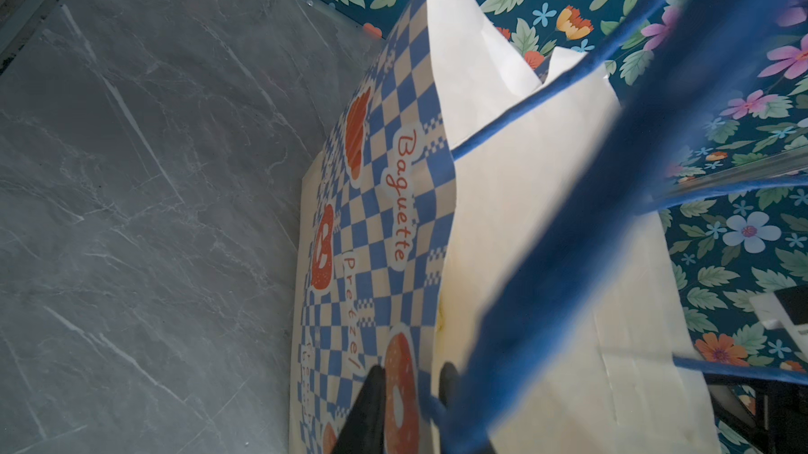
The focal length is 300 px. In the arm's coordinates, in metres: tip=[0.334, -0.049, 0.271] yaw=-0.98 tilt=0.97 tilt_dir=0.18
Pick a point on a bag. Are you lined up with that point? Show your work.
Bag: pixel (373, 224)
Spot straight below the gripper: (411, 382)
Error right in the picture: about -0.005 m
Error up in the picture: about 0.056 m
Picture right, in the arm's axes = (cos(yaw), sin(yaw)) = (cos(-0.98), sin(-0.98)) = (0.557, -0.830)
Picture up, in the arm's axes = (-sin(yaw), cos(yaw)) = (0.830, 0.557)
Move = error right * picture right + error up * picture up = -0.005 * (0.557, -0.830) + 0.056 * (0.830, 0.557) = (0.044, 0.035) m
New position = tip + move = (0.334, -0.049) + (0.044, 0.035) = (0.378, -0.014) m
Distance to move = sqrt(0.044^2 + 0.035^2) = 0.056 m
Lined up (within 0.02 m)? 0.056 >= 0.02, so no
